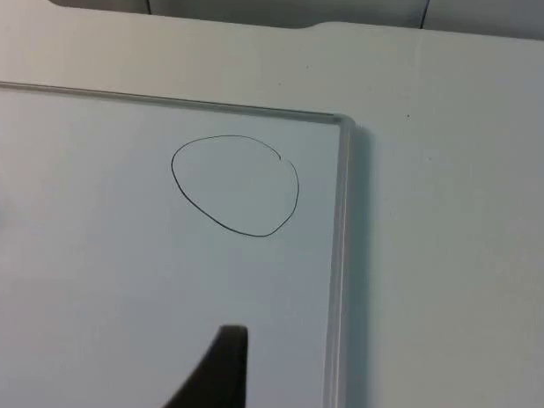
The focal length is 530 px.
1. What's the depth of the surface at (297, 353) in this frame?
Estimated at 0.402 m.
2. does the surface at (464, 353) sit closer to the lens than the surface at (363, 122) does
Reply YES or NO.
YES.
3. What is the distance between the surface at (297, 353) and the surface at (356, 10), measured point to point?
roughly 0.545 m
